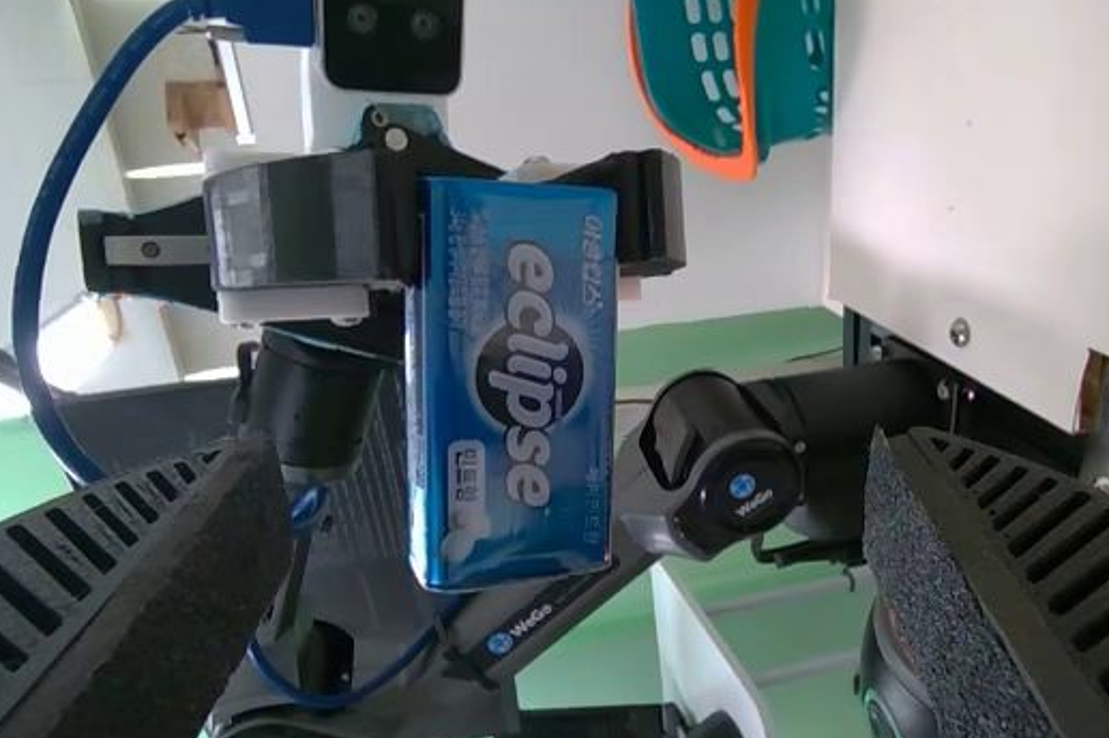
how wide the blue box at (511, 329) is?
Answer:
3.9 centimeters
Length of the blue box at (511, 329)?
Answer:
7.5 centimeters
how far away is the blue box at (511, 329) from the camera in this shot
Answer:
15.6 centimeters
